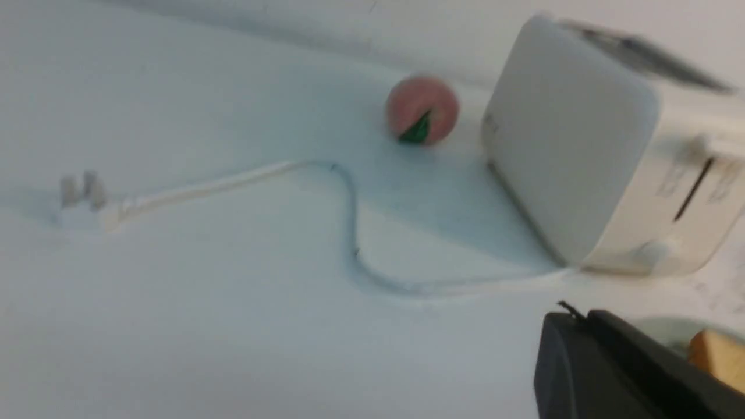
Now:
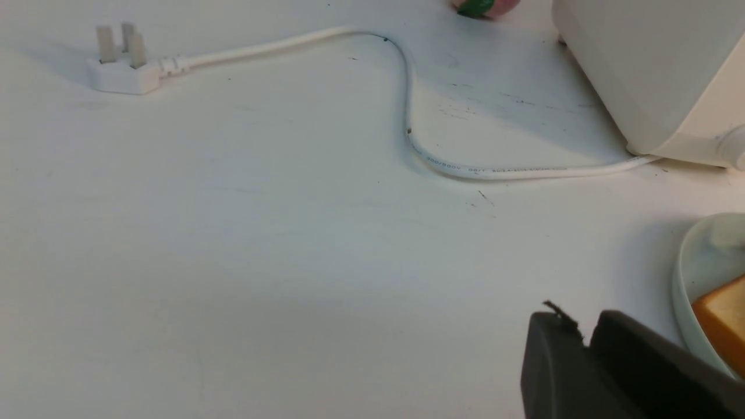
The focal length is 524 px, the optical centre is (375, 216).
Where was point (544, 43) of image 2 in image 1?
[476, 165]
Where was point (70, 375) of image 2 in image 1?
out of view
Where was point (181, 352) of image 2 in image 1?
out of view
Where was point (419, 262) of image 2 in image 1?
[368, 381]
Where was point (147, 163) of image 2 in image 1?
[104, 300]
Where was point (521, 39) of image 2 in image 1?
[456, 161]
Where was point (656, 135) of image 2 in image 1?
[578, 246]
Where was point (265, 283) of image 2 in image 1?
out of view
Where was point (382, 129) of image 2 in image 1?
[331, 252]
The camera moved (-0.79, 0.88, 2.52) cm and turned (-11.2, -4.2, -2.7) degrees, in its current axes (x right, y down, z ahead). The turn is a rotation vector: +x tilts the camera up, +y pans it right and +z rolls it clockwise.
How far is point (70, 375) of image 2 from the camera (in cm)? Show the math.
In image 1: out of view, so can't triangulate
Depth by eye ≈ 18.4 cm
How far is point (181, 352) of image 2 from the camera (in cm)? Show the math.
In image 1: out of view, so can't triangulate
Depth by eye ≈ 19.9 cm
